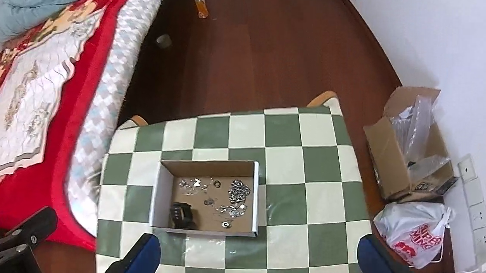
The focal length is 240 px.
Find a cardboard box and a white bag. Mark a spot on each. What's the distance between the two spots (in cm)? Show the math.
Cardboard box: at (166, 190), depth ≈ 43.1 cm
White bag: at (411, 229), depth ≈ 67.7 cm
Gap across the image ≈ 71.8 cm
Depth gap = 67.7 − 43.1 = 24.6 cm
Straight-line distance = √(gap across the image² + depth gap²) = √(71.8² + 24.6²) = 75.9 cm
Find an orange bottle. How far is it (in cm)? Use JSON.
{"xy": [200, 1], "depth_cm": 125.3}
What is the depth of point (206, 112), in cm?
105.4
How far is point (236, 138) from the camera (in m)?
0.500
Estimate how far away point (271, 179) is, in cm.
46.4
